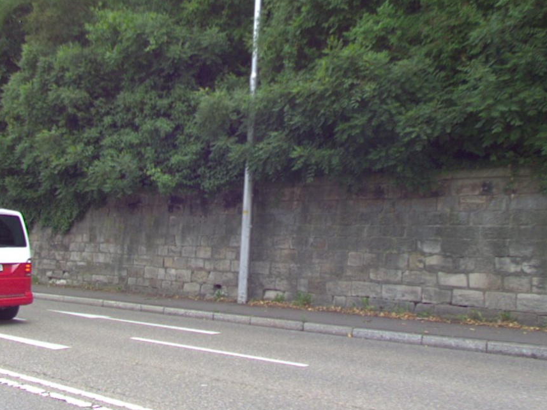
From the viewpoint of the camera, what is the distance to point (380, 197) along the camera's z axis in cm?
1211

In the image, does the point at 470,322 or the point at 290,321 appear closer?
the point at 470,322

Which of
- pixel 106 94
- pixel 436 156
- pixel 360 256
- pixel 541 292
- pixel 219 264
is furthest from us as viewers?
pixel 106 94

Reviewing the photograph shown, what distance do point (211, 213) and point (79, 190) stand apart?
3980 mm

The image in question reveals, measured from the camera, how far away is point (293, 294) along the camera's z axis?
12953 millimetres

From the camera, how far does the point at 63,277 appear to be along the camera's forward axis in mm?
9920

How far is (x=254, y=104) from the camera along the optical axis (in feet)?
40.0

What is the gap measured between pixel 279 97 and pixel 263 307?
427 centimetres

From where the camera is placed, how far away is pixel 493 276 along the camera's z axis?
10732 millimetres

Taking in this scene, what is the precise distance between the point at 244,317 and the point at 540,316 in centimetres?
521

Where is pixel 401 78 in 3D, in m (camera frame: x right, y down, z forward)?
(2.03, -2.00, 10.66)

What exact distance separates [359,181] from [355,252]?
4.58 ft

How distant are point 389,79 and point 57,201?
11318 mm

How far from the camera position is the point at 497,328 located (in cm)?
1059

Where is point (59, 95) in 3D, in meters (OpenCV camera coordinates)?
(-5.61, -2.80, 16.20)

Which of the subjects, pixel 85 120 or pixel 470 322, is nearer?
pixel 470 322

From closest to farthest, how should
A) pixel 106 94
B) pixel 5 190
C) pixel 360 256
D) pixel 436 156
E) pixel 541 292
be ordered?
pixel 541 292 < pixel 436 156 < pixel 360 256 < pixel 106 94 < pixel 5 190

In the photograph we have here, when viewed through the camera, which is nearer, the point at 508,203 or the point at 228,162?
the point at 508,203

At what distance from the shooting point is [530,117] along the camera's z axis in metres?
10.1

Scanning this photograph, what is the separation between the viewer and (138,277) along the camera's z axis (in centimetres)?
1579

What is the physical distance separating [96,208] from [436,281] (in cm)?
967

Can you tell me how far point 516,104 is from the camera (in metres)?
9.79

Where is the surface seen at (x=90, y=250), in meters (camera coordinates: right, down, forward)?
(-5.11, 1.23, 17.26)
